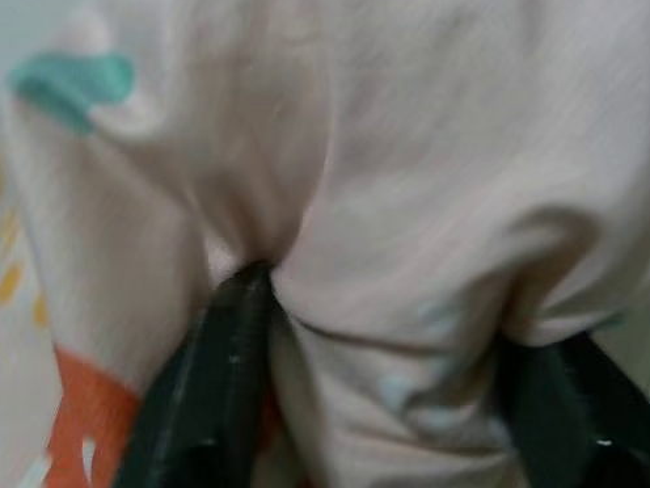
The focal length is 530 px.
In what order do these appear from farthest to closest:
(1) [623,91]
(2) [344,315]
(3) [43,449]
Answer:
(3) [43,449] > (2) [344,315] > (1) [623,91]

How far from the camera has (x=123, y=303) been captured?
3.40 inches

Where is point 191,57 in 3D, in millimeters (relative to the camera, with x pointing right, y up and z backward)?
(-21, 29, -82)

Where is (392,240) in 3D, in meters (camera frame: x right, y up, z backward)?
(0.010, 0.001, -0.078)

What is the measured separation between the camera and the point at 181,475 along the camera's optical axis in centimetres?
7.0

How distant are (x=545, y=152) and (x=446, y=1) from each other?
0.024 metres

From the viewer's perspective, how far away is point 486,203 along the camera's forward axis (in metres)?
0.068

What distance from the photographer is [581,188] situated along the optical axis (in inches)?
2.44

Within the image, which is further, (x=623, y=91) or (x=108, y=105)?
(x=108, y=105)

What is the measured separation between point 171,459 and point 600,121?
0.067m

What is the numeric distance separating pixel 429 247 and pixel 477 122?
0.018 meters

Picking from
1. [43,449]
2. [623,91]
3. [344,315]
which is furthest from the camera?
[43,449]

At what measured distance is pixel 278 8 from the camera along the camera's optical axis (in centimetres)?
8.0

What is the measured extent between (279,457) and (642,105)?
8.2 cm

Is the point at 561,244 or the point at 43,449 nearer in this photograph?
the point at 561,244

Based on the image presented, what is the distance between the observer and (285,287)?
0.094 metres

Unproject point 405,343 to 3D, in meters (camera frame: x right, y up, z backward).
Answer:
(0.012, -0.014, -0.077)

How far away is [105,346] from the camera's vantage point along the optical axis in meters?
0.084

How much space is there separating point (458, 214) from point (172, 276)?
0.161ft

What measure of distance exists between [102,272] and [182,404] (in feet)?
0.088

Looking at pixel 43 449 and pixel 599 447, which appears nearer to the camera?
pixel 599 447

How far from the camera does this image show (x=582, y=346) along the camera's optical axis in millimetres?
77

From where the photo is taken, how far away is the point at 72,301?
0.085 meters
